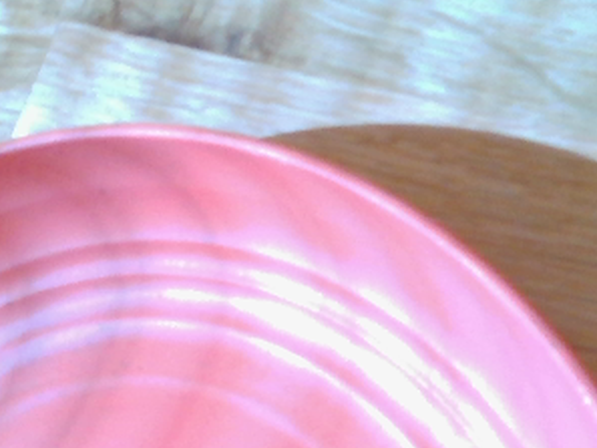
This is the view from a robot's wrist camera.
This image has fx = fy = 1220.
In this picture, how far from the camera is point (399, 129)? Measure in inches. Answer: Approximately 7.9in
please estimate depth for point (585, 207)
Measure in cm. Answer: Approximately 18.5cm
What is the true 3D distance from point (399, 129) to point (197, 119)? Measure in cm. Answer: Approximately 3.7cm
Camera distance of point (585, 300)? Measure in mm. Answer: Approximately 181mm
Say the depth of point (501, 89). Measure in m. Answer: Approximately 0.197m
